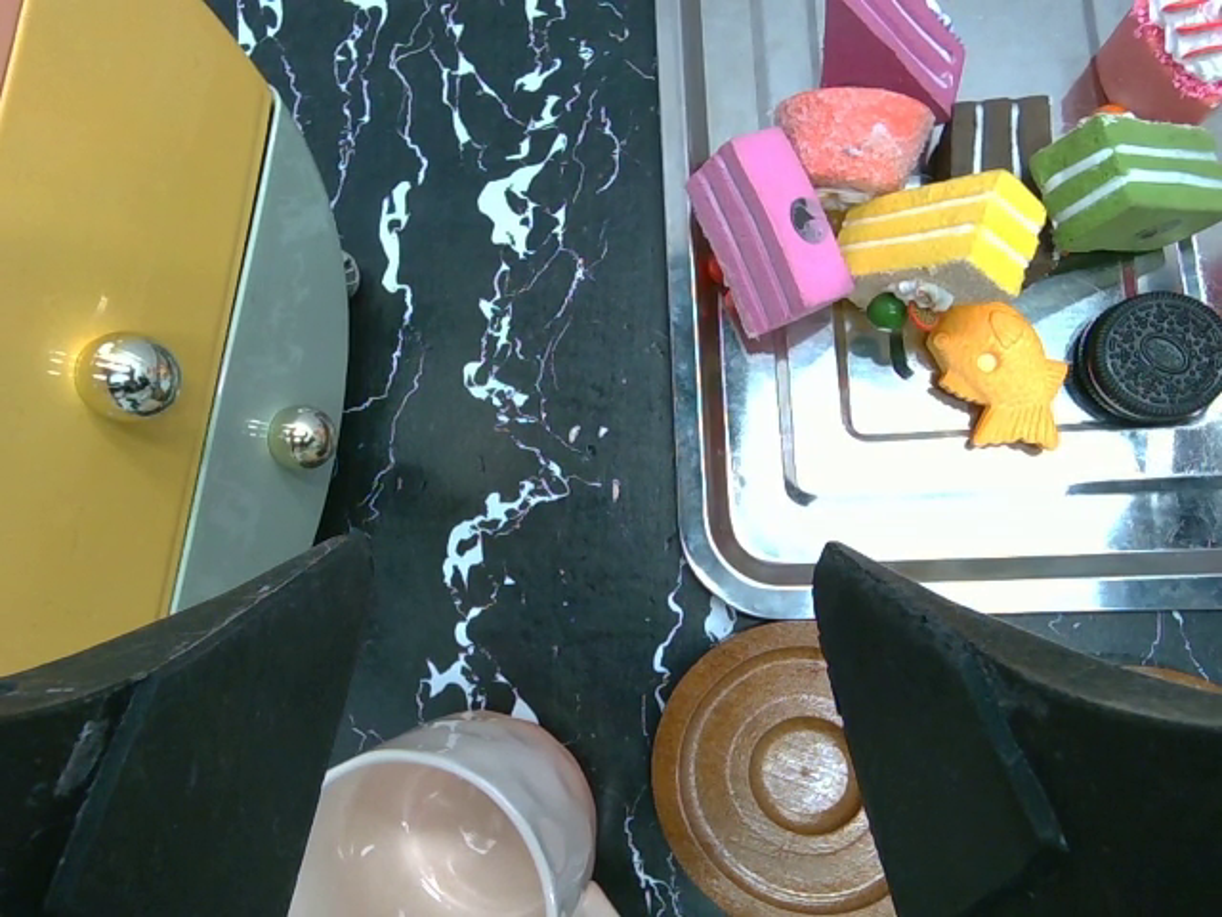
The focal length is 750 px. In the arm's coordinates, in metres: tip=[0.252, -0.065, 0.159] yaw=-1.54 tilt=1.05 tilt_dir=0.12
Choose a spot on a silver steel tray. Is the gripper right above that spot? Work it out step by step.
Silver steel tray: pixel (808, 444)
Spot straight below the gripper: (650, 577)
Error right in the picture ~ 0.062 m
Error up in the picture ~ 0.051 m
Picture right, in the arm's axes = (cos(yaw), sin(yaw)) = (cos(-1.54), sin(-1.54)) = (0.031, -1.000)
Picture up, in the arm's axes = (-sin(yaw), cos(yaw)) = (1.000, 0.031)
Move = error right * picture right + error up * picture up = 0.062 * (0.031, -1.000) + 0.051 * (1.000, 0.031) = (0.053, -0.060) m
Goal = tip + move = (0.252, -0.065) + (0.053, -0.060) = (0.305, -0.125) m
Length of the move = sqrt(0.053**2 + (-0.060)**2) = 0.080 m
Lined up (within 0.02 m)? 0.080 >= 0.02, so no
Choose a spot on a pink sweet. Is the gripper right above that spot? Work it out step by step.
Pink sweet: pixel (753, 195)
Spot straight below the gripper: (650, 577)
Error right in the picture ~ 0.041 m
Error up in the picture ~ 0.129 m
Picture right, in the arm's axes = (cos(yaw), sin(yaw)) = (cos(-1.54), sin(-1.54)) = (0.031, -1.000)
Picture up, in the arm's axes = (-sin(yaw), cos(yaw)) = (1.000, 0.031)
Move = error right * picture right + error up * picture up = 0.041 * (0.031, -1.000) + 0.129 * (1.000, 0.031) = (0.130, -0.037) m
Goal = tip + move = (0.252, -0.065) + (0.130, -0.037) = (0.382, -0.102) m
Length of the move = sqrt(0.130**2 + (-0.037)**2) = 0.135 m
Lined up (within 0.02 m)? 0.135 >= 0.02, so no
